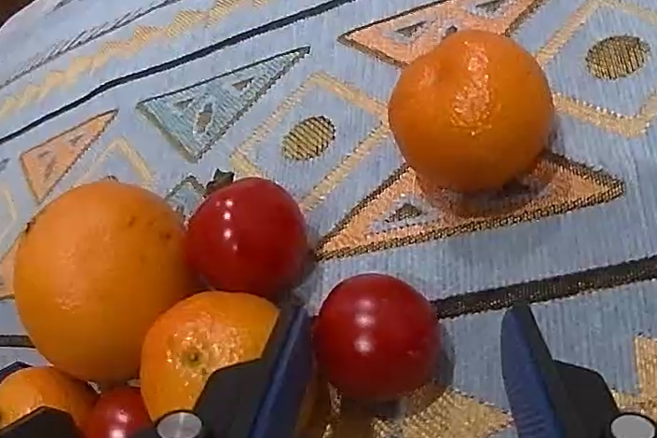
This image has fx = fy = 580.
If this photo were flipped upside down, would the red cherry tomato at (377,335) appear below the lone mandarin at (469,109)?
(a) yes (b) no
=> b
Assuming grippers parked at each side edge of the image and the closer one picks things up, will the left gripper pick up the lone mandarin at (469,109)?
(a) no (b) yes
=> a
